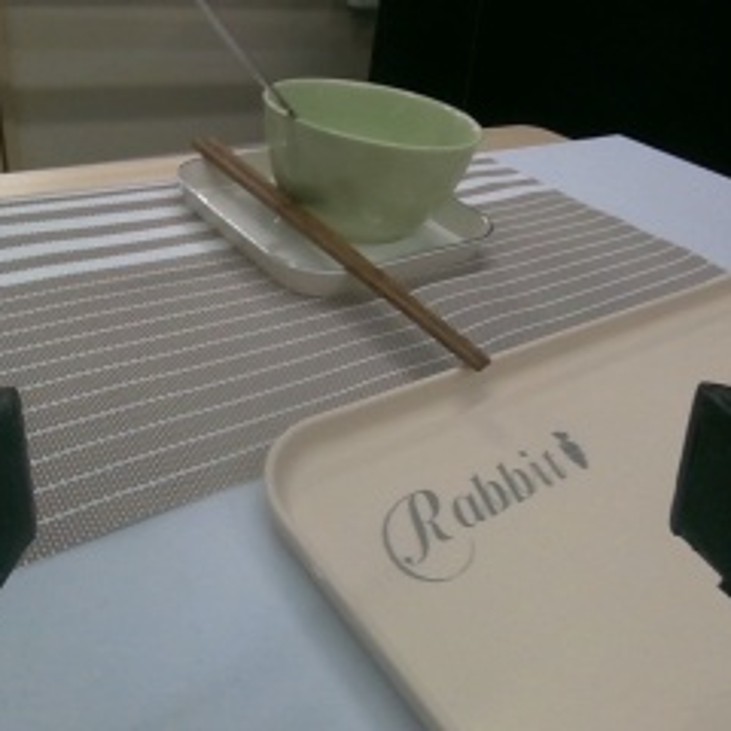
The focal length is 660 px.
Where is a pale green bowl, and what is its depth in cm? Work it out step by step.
Location: (370, 156)
Endpoints: (265, 133), (455, 187)
Size in pixels = √((455 − 265)² + (187 − 133)²) = 198 px
Physical size ≈ 10.5 cm
Distance = focal length × physical size ÷ size in pixels = 660 × 10.5 ÷ 198 = 35.0 cm
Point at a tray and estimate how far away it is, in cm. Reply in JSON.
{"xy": [543, 616], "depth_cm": 19.3}
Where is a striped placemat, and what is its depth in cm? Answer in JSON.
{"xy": [77, 296], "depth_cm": 30.3}
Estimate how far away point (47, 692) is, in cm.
16.0
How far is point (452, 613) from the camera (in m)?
0.189
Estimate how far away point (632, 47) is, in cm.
124.0
